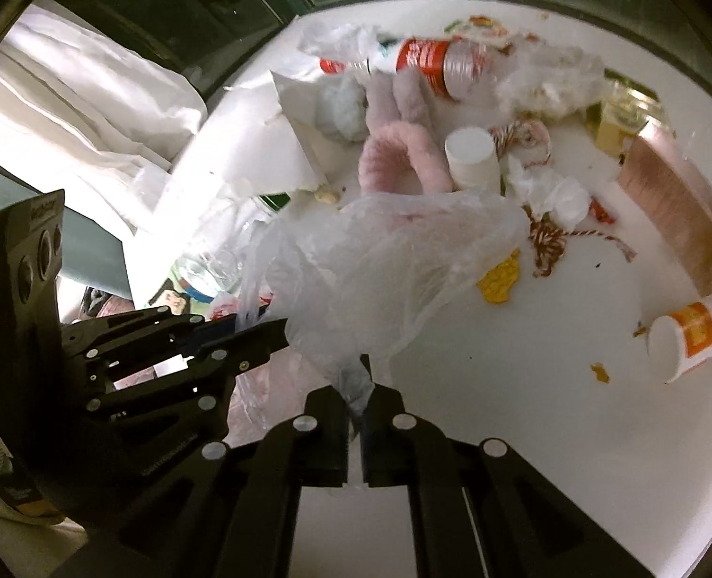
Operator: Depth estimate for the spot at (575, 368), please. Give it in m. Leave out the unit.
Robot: 0.135
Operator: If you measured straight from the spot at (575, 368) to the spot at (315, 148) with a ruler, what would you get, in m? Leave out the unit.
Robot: 0.273
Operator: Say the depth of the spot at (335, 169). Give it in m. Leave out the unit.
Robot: 0.260
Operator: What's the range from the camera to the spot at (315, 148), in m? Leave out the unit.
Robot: 0.247
